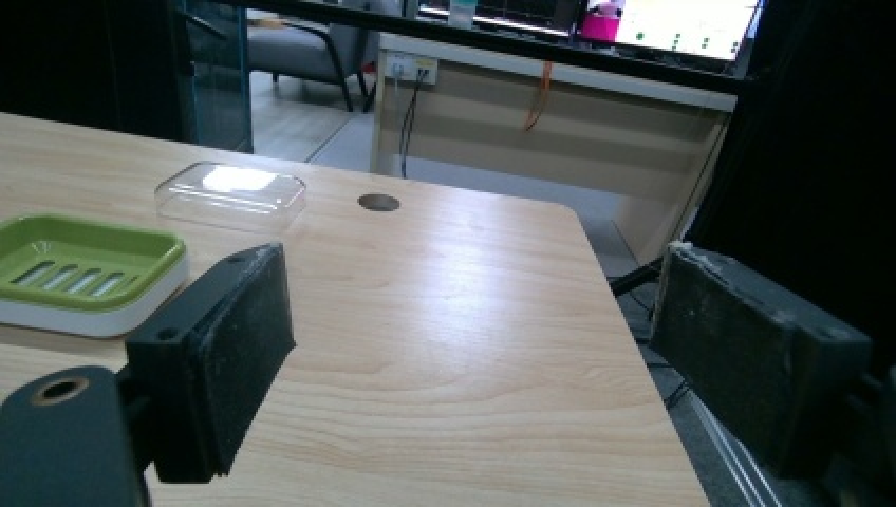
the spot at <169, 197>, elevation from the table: 25 mm.
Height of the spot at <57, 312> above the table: 25 mm.
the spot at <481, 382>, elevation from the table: 0 mm.
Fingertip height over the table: 168 mm.
